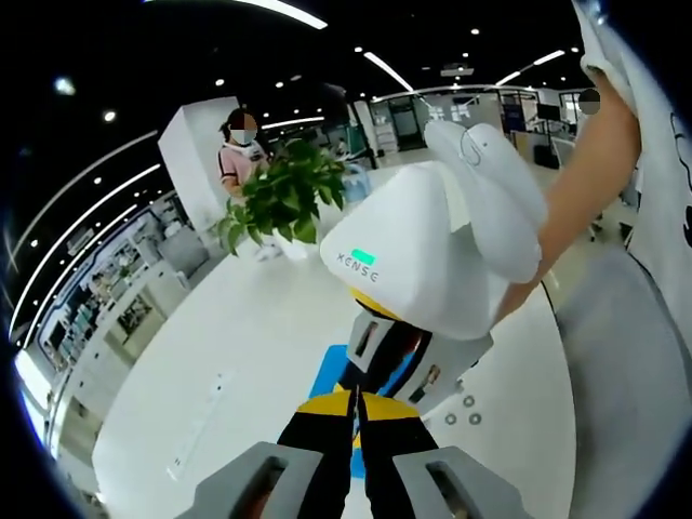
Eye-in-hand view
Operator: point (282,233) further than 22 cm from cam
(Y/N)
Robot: Y
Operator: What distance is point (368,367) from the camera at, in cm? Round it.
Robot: Around 15 cm.
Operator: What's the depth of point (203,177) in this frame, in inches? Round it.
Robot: Looks like 82 in.
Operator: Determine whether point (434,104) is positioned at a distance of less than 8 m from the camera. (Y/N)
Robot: Y
